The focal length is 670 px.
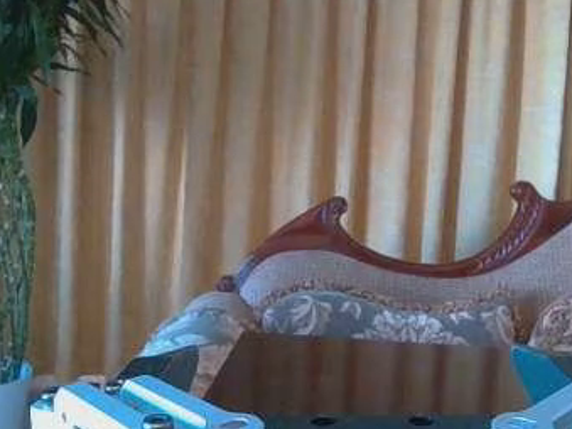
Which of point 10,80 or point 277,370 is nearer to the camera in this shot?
point 277,370

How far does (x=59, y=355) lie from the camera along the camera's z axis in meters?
2.659

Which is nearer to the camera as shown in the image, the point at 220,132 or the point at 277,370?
the point at 277,370

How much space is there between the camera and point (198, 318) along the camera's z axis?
167.2cm

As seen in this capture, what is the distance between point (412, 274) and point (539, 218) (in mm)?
425

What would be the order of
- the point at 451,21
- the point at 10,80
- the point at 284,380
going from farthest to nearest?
the point at 451,21, the point at 10,80, the point at 284,380

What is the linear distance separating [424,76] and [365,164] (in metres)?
0.394

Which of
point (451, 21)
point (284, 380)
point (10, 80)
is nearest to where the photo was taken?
point (284, 380)

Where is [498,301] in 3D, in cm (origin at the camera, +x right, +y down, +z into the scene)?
(58.2, 23.7, 178.6)

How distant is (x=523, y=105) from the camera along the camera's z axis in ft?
7.945

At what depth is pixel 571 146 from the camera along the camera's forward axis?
96.26 inches

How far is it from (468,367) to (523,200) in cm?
131.2

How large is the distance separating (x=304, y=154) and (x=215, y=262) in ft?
1.787

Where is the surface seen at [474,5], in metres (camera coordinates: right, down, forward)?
(0.703, -0.775, 2.413)

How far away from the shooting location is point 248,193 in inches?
100.86

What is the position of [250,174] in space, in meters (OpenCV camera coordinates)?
(-0.131, -0.153, 2.554)

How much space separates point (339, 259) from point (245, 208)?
701 millimetres

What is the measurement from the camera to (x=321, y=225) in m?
1.996

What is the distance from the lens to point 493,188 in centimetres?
246.0

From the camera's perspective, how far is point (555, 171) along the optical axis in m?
2.375

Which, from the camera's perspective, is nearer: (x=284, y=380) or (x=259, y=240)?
(x=284, y=380)

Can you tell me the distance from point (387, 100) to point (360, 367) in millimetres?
1860

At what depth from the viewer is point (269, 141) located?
8.314 feet
